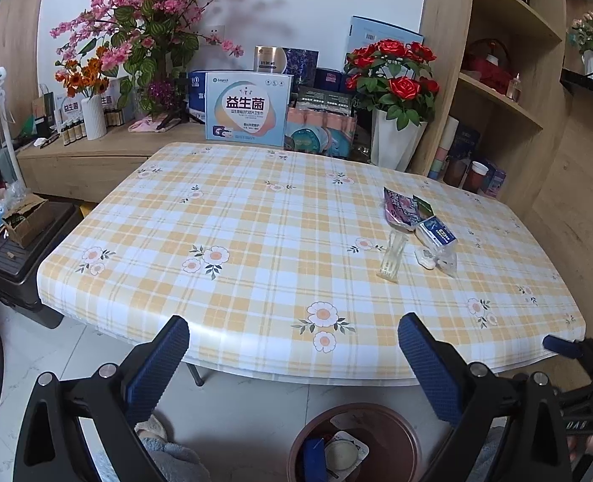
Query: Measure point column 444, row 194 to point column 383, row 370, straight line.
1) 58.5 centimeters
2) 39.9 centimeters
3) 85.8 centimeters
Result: 1
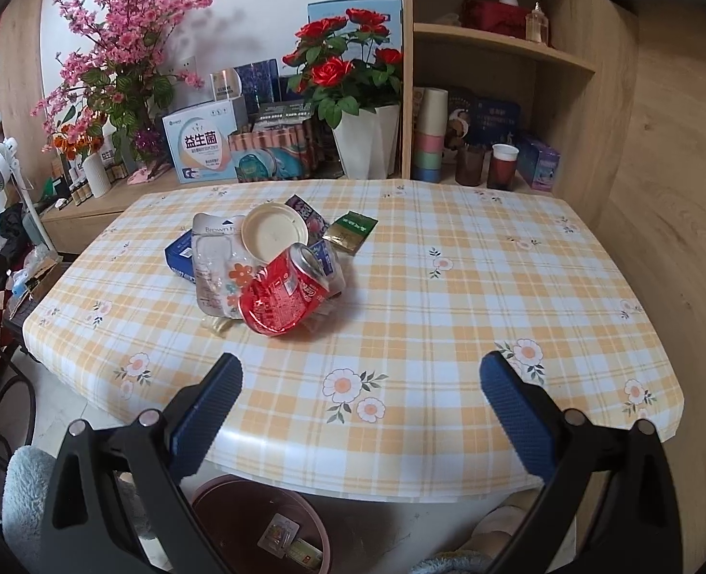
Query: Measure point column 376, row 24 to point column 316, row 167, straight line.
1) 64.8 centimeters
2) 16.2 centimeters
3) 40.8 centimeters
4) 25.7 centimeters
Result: 3
